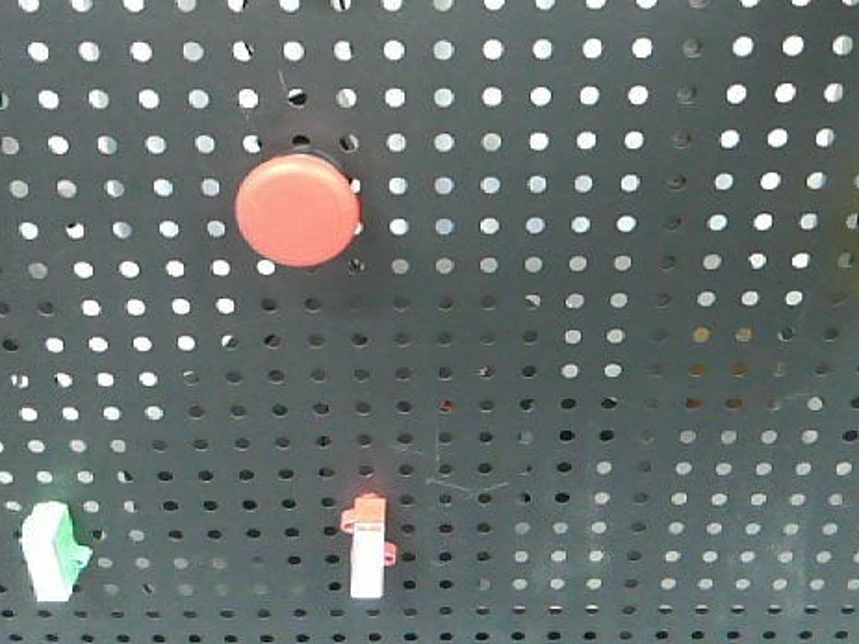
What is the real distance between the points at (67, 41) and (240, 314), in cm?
10.9
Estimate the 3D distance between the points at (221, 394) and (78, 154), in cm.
10.4
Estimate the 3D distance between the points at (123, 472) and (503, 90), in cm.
21.7
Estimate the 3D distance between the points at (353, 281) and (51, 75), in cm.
12.0
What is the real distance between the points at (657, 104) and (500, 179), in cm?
5.7
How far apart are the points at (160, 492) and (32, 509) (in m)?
0.05
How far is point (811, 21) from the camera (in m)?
0.29
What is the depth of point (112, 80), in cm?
29.2
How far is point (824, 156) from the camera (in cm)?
30.8
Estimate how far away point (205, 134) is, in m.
0.30
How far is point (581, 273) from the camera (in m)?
0.33
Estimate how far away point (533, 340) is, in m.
0.34
